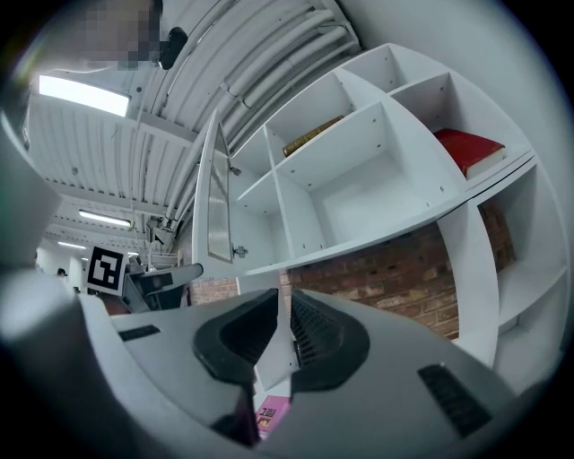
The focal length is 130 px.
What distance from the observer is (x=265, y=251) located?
0.65 meters

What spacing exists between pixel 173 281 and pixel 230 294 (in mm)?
1052

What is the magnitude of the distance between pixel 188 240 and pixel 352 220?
8.448 feet

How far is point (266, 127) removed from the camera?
0.55 m

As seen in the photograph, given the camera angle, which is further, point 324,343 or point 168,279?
point 168,279

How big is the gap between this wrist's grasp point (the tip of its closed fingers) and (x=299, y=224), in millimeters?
327

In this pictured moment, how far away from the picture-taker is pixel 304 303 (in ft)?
0.29

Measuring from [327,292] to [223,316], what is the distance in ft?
1.98

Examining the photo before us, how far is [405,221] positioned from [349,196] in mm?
327

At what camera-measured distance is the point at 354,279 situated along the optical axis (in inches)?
19.93

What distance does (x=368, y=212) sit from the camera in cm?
46.0

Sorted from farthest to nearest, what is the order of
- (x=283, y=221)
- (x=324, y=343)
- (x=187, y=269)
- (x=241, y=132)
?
(x=241, y=132) > (x=283, y=221) > (x=187, y=269) > (x=324, y=343)

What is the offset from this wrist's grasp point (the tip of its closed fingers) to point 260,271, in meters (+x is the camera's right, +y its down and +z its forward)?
(-0.074, 0.083, 0.290)

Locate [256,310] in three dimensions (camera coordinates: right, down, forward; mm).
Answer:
(-20, 54, 78)

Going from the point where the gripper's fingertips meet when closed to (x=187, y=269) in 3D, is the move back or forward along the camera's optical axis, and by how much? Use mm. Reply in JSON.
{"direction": "forward", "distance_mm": 86}

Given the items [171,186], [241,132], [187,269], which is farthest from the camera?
[171,186]

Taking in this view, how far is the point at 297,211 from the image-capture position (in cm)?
45.0

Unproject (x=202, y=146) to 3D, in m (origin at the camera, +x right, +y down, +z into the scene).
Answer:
(-0.869, -0.818, 1.139)

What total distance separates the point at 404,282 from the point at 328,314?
0.54 meters

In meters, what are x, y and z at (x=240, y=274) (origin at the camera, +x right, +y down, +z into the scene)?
(-0.165, 0.172, 0.453)

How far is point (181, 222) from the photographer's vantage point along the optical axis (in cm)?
270.6

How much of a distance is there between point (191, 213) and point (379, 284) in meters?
2.82

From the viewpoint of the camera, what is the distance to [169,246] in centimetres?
302.8

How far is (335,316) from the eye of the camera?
0.07 m

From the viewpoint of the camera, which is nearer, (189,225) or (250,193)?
(250,193)

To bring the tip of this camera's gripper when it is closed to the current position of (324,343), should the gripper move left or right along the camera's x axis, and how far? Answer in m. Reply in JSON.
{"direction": "right", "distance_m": 0.029}

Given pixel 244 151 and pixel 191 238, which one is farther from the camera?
pixel 191 238
